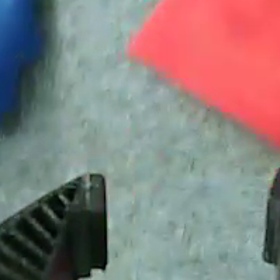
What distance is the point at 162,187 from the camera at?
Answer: 0.301 meters.
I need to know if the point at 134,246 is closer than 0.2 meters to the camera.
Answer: No.
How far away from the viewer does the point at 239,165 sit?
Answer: 0.295 meters.
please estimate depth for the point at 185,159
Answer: 0.300 meters.
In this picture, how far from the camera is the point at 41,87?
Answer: 0.318 meters.
